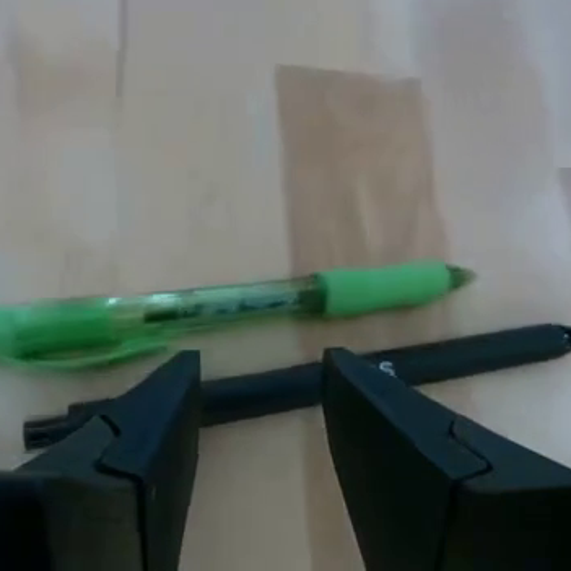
Q: Test item: indicate whether the black pen @ (457, 352) is located left or right of the gripper.
A: right
Q: Are the gripper and the green pen @ (179, 311) aligned to within 5cm? True or false?
A: true
Q: How far ahead of the fingertips, along the approach axis, is the green pen @ (179, 311)? Measure in cm.
A: 1.6cm
